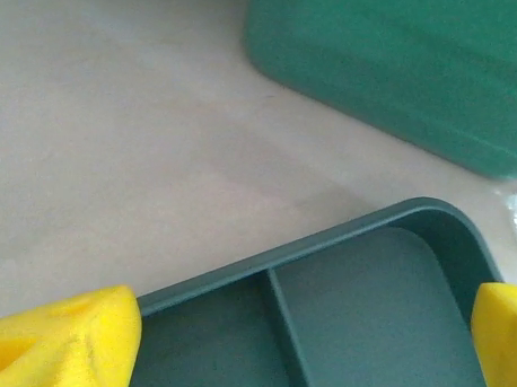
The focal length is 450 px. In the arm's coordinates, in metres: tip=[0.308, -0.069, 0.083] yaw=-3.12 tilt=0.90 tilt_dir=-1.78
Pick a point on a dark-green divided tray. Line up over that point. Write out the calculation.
Dark-green divided tray: at (344, 319)
Spot straight below the gripper: (253, 322)
Gap right in the image ≈ 0.033 m
Gap up in the image ≈ 0.000 m
Image right, in the arm's axes = (cos(yaw), sin(yaw)) = (cos(-3.12), sin(-3.12)) = (-1.000, -0.022)
Image up, in the arm's axes = (-sin(yaw), cos(yaw)) = (0.022, -1.000)
Move = gap right × image right + gap up × image up = 0.033 × (-1.000, -0.022) + 0.000 × (0.022, -1.000) = (-0.033, -0.001) m
New position = tip + move = (0.308, -0.069) + (-0.033, -0.001) = (0.275, -0.070) m
Length of the move = √((-0.033)² + (-0.001)²) = 0.033 m
Already lined up (within 0.02 m)? 0.033 ≥ 0.02, so no
